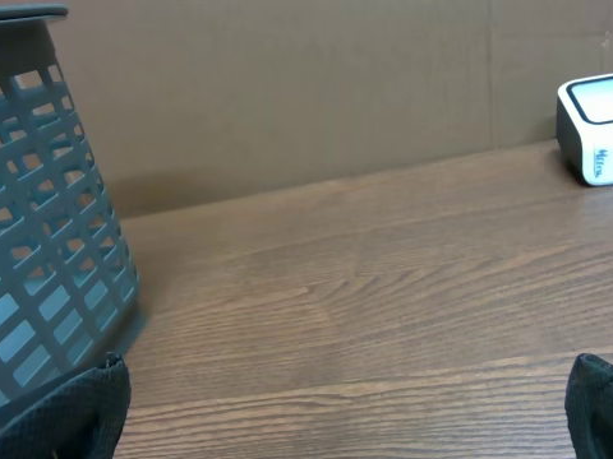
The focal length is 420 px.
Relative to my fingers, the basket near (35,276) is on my left.
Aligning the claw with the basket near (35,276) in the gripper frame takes 21.7 centimetres to the left and 8.4 centimetres down.
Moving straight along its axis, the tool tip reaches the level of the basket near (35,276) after 17.5 centimetres.
